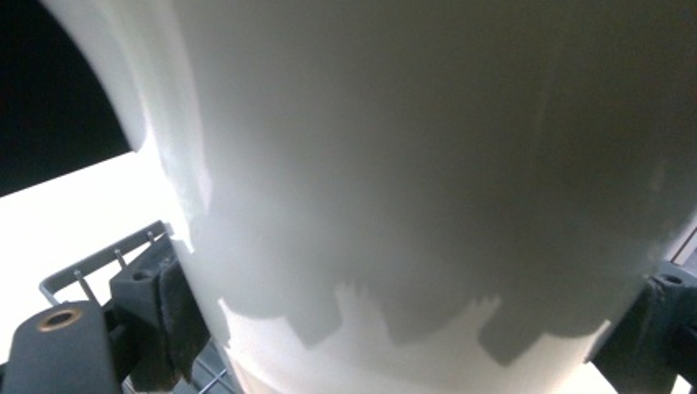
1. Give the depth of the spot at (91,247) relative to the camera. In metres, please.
0.341
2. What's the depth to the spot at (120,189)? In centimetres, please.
42.1
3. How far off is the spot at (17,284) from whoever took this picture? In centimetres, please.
30.0
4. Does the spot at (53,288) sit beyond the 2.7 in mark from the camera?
yes
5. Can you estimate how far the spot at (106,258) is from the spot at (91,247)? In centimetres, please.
18.9
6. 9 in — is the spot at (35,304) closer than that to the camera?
no
